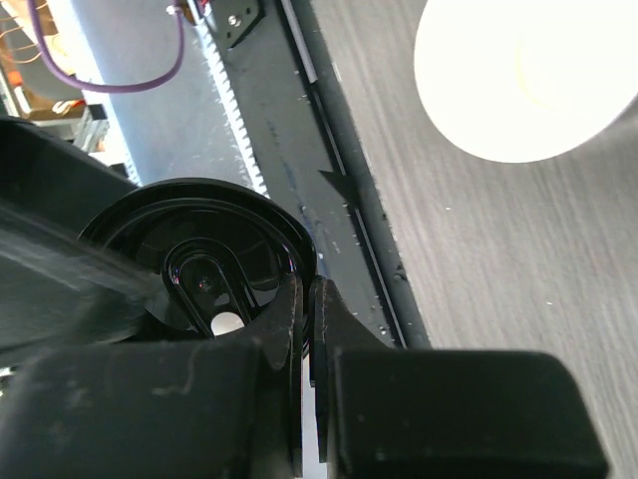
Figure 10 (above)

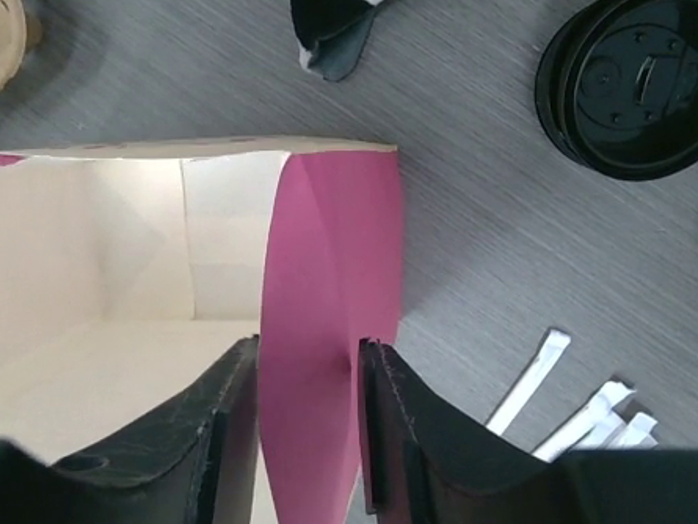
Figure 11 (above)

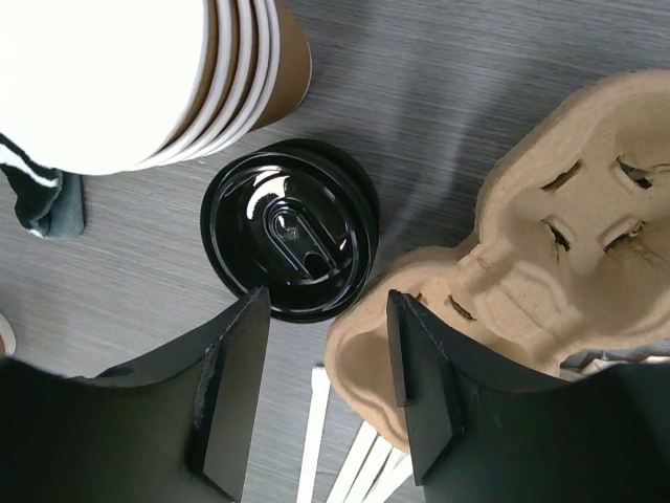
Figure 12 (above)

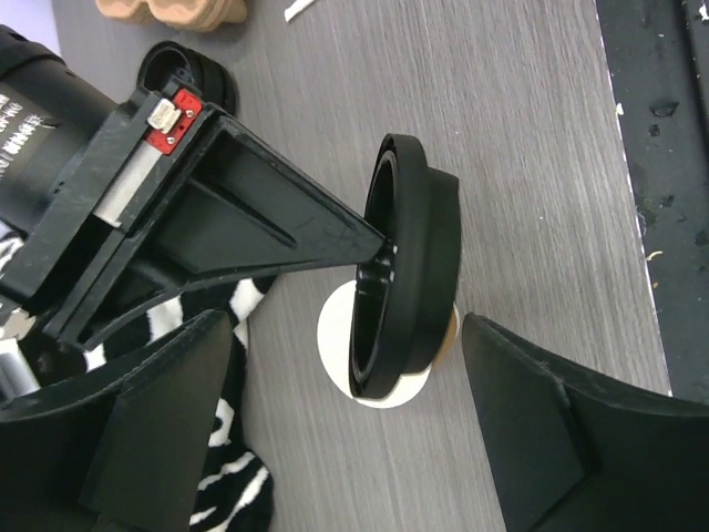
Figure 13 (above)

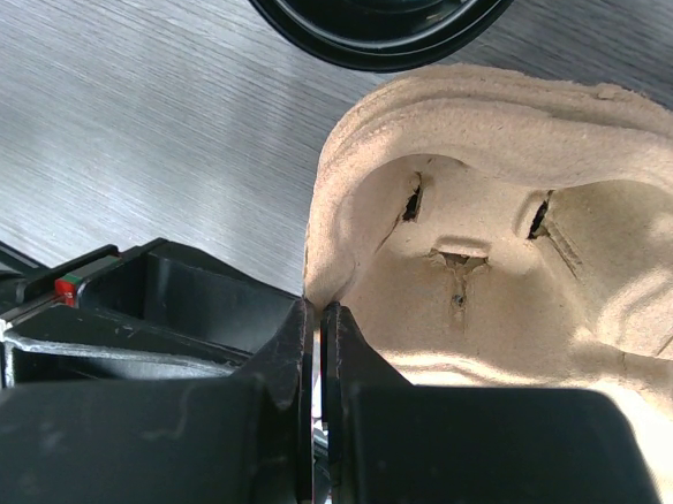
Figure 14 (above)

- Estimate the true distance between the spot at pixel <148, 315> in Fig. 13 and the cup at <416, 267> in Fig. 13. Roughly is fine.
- I'd say 0.39 meters.
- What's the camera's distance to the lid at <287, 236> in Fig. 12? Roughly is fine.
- About 0.22 meters from the camera.
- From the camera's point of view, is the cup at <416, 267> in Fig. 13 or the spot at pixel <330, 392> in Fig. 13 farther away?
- the spot at pixel <330, 392> in Fig. 13
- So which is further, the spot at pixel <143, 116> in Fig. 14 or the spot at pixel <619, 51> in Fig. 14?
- The spot at pixel <143, 116> in Fig. 14 is more distant.
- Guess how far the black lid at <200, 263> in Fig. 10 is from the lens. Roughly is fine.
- The camera is 0.15 meters from the black lid at <200, 263> in Fig. 10.
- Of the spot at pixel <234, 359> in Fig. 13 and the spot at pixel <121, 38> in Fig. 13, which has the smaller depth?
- The spot at pixel <234, 359> in Fig. 13 is nearer the lens.
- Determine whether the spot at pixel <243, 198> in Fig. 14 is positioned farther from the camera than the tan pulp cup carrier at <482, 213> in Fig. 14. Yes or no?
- Yes
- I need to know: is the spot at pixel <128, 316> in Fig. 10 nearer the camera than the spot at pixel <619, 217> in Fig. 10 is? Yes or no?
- Yes
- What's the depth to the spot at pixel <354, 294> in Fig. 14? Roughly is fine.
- It's about 0.16 meters away.
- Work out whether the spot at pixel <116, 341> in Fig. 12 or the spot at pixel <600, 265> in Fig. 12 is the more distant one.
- The spot at pixel <116, 341> in Fig. 12 is the farther one.
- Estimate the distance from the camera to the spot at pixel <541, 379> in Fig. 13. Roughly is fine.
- Roughly 0.09 meters from the viewpoint.
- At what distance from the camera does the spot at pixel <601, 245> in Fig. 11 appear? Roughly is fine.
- Around 0.36 meters.
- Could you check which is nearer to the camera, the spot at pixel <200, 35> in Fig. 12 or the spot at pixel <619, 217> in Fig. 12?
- Pretty sure it's the spot at pixel <200, 35> in Fig. 12.
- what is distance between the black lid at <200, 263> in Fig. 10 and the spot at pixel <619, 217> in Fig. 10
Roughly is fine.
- About 0.23 meters.
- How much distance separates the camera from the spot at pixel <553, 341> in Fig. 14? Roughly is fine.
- 0.15 meters, roughly.
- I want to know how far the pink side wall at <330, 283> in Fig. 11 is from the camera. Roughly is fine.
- Approximately 0.16 meters.
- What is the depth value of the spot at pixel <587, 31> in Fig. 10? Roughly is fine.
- Roughly 0.20 meters from the viewpoint.
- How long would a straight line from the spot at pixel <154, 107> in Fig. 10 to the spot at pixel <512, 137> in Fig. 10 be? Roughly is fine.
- About 0.55 meters, straight-line.
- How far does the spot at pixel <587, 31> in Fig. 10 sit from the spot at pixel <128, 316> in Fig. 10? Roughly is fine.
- My estimate is 0.26 meters.
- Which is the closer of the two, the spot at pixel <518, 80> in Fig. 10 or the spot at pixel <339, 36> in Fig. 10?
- The spot at pixel <518, 80> in Fig. 10 is closer to the camera.
